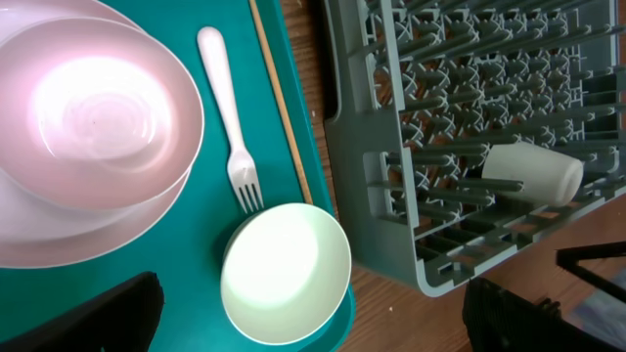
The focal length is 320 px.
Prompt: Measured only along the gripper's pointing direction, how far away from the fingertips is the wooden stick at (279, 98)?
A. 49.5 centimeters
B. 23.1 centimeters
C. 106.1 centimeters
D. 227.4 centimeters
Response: B. 23.1 centimeters

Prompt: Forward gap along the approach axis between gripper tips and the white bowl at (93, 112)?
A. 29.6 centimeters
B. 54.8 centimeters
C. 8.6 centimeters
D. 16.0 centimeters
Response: D. 16.0 centimeters

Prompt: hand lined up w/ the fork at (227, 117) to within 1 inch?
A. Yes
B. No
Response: B. No

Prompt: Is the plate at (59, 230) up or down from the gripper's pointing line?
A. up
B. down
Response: B. down

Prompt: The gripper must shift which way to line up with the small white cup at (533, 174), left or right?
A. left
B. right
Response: B. right

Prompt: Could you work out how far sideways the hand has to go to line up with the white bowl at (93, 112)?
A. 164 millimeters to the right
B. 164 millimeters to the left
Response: B. 164 millimeters to the left

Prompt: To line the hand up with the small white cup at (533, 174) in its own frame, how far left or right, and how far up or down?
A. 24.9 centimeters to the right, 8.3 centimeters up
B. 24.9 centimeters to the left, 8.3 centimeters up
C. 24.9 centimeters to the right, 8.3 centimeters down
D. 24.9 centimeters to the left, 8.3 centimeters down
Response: C. 24.9 centimeters to the right, 8.3 centimeters down

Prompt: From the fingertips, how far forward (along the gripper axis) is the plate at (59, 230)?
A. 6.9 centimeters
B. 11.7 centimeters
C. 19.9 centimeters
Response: B. 11.7 centimeters

